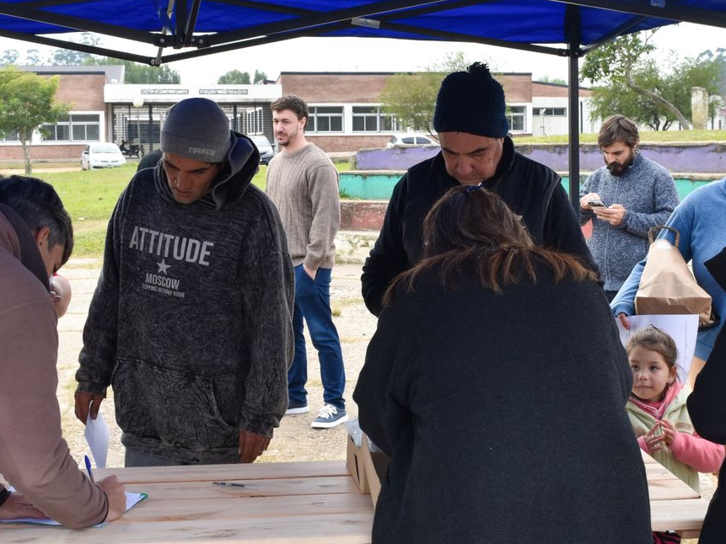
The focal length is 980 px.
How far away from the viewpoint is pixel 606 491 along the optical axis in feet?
5.17

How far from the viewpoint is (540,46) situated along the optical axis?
3988 mm

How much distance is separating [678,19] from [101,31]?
193cm

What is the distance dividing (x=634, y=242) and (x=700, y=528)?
9.51ft

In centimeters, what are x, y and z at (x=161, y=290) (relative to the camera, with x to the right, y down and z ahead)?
(-54, 5, 267)

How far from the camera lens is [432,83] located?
42.4 meters

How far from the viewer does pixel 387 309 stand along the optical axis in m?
1.72

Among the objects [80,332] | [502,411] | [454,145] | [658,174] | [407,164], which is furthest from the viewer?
[407,164]

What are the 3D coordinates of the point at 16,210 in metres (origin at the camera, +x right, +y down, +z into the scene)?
(-0.68, -0.12, 1.98)

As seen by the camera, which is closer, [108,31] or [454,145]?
[454,145]

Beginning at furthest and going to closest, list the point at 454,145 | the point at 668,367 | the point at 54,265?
the point at 668,367 → the point at 454,145 → the point at 54,265

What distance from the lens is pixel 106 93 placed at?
160 ft

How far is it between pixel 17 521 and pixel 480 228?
1.22m

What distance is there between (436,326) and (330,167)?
157 inches

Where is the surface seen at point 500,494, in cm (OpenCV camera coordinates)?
(22, 36, 156)

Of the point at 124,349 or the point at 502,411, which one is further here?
the point at 124,349

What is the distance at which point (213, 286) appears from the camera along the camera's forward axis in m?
2.65

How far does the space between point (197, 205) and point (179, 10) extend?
67 cm

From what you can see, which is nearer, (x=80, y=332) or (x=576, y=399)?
(x=576, y=399)

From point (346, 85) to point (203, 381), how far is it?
158ft

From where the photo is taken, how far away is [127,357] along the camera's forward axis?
275 centimetres

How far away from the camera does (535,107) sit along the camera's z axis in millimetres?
53579

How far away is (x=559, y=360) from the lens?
158 cm
